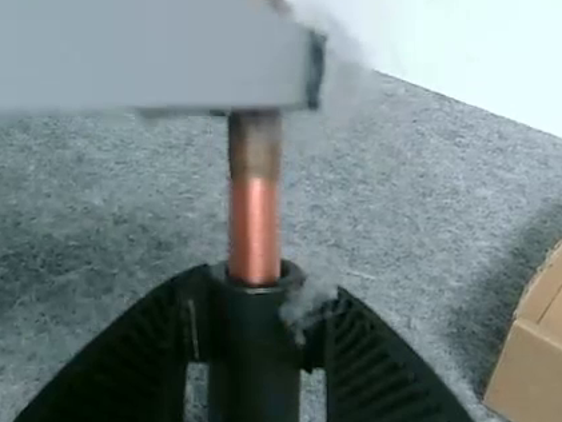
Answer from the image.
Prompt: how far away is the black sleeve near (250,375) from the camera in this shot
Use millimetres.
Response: About 113mm.

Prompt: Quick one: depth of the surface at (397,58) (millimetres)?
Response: About 523mm.

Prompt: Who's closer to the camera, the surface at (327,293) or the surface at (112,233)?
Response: The surface at (327,293).

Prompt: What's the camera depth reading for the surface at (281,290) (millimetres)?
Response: About 112mm.

